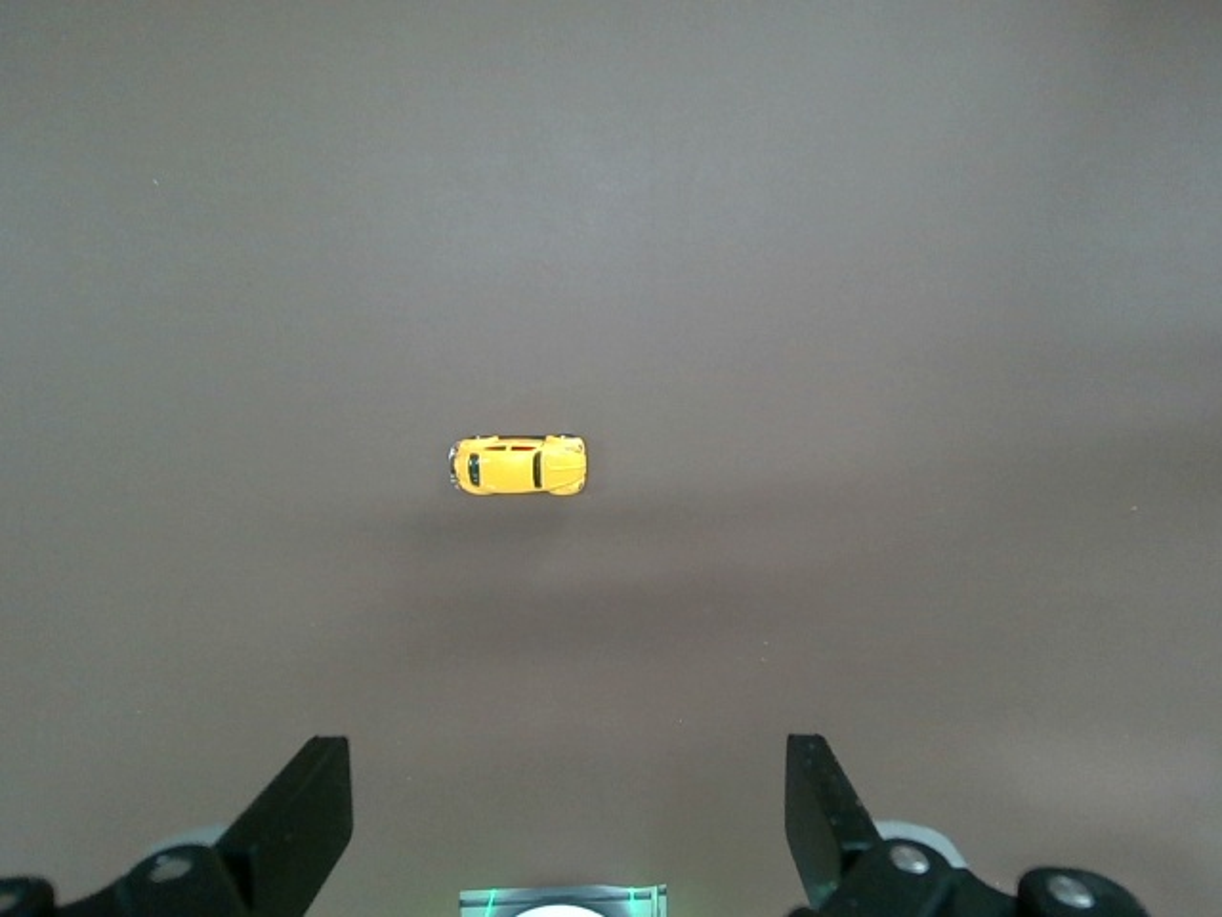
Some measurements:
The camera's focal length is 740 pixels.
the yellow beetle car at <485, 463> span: 108 millimeters
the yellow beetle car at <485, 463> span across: 46 millimeters
